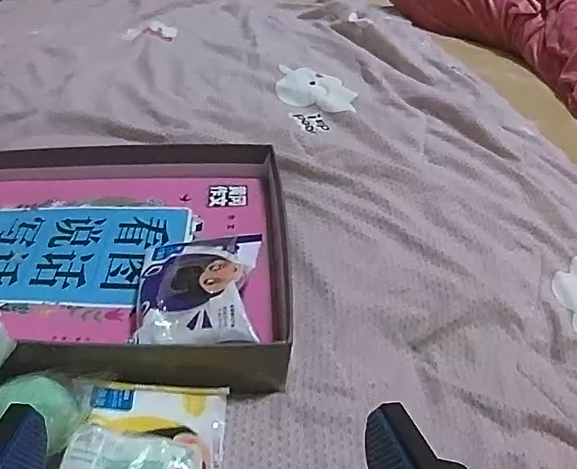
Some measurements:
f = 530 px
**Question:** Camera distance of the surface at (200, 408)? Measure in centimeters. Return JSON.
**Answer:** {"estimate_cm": 24.7}

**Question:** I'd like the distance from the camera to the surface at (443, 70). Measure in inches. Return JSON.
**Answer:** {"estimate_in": 27.2}

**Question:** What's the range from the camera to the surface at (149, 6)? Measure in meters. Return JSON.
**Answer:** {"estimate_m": 0.856}

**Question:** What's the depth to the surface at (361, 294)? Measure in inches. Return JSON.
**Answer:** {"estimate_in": 13.6}

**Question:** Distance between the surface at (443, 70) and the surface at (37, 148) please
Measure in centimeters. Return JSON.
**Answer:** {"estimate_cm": 53.7}

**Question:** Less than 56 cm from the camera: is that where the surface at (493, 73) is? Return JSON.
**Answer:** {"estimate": false}

